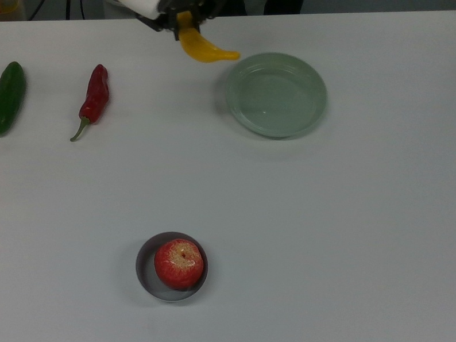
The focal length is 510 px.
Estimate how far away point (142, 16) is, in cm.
72.4
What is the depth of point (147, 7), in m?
0.595
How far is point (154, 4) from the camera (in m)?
0.595
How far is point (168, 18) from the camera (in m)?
0.730
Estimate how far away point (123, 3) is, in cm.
61.0
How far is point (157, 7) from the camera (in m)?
0.604
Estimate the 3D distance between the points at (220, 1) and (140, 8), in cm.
16.9
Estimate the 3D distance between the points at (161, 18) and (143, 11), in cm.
16.9
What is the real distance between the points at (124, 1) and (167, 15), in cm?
13.2
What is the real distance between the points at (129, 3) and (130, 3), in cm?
0.2
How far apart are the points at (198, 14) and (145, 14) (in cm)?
15.6
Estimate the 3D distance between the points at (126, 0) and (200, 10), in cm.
18.7
